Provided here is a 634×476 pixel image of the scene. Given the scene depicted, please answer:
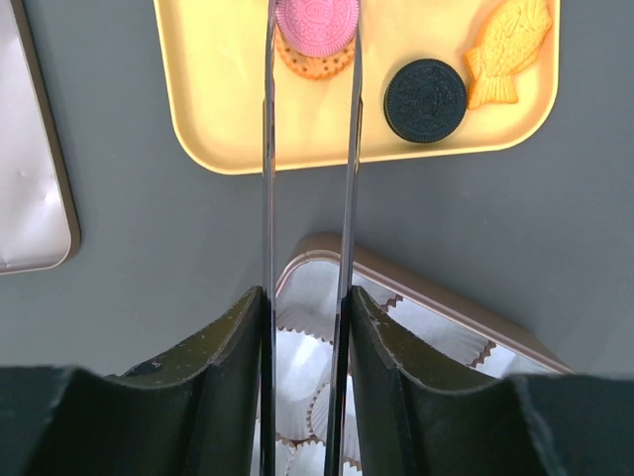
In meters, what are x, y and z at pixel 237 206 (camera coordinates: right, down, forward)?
(-0.051, -0.022, 0.249)

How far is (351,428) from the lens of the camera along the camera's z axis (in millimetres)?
246

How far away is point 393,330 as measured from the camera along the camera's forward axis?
0.099m

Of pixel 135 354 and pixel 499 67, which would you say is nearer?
pixel 499 67

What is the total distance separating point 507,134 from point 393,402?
0.211 metres

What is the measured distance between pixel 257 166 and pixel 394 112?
3.44 inches

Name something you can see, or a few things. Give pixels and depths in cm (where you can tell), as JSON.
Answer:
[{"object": "black cookie", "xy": [425, 99], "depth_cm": 21.8}, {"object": "brown cookie", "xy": [315, 61], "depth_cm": 22.0}, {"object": "tin", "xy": [396, 271]}, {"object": "fish-shaped orange cookie", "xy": [507, 51], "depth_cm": 20.8}, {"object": "yellow tray", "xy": [298, 130], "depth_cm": 23.6}, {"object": "pink cookie", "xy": [315, 16]}]

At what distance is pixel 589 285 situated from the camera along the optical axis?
0.251 m

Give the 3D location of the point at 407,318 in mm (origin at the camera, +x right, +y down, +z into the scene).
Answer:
(53, 45, 227)

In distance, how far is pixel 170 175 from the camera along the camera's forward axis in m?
0.246

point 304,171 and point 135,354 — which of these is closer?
point 304,171

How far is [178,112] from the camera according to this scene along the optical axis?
0.228m

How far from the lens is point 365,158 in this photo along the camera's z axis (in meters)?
0.231

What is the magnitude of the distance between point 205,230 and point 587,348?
0.269 meters

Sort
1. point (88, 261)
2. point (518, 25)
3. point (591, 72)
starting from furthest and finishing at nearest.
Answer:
point (88, 261)
point (591, 72)
point (518, 25)

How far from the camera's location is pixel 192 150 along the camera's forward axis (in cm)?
23.2

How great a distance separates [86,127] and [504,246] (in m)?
0.276

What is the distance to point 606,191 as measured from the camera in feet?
0.781
